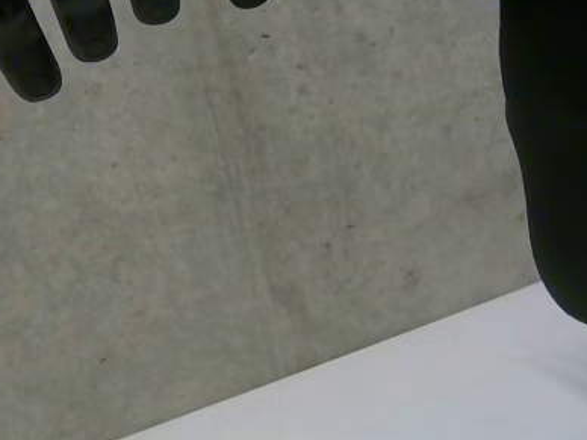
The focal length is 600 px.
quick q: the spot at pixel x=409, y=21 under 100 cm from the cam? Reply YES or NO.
YES
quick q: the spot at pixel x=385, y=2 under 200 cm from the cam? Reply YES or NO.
YES
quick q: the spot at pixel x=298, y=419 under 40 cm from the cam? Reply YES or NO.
NO
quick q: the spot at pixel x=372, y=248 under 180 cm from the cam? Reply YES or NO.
YES
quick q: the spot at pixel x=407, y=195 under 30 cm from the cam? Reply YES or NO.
NO
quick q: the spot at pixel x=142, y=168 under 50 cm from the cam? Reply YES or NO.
NO
